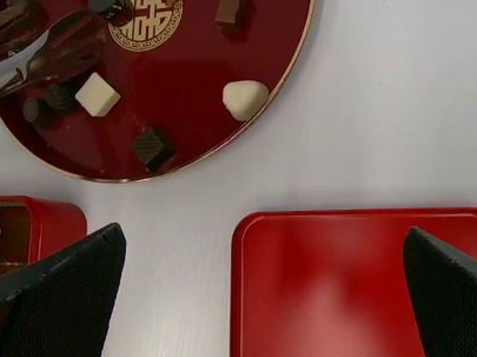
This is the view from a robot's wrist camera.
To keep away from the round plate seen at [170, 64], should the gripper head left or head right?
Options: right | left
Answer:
right
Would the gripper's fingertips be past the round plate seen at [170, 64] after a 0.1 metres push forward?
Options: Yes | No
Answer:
No
